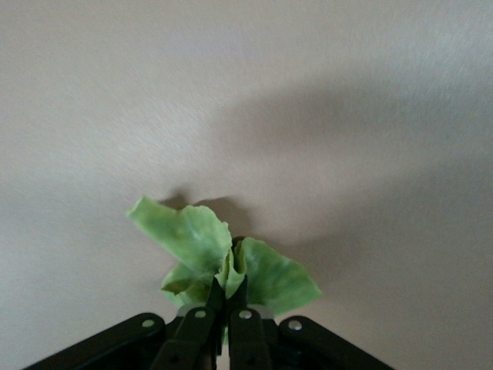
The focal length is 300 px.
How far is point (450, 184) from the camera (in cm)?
15.0
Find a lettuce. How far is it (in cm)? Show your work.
Location: (190, 231)
Endpoints: (131, 219), (284, 312)
Apparent span = √((284 - 131)² + (312 - 219)²) = 179 px
Real span ≈ 9.6 cm
Depth = focal length · real span / apparent span = 300 · 9.6 / 179 = 16.1 cm
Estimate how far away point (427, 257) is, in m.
0.158
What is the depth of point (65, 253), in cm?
17.7
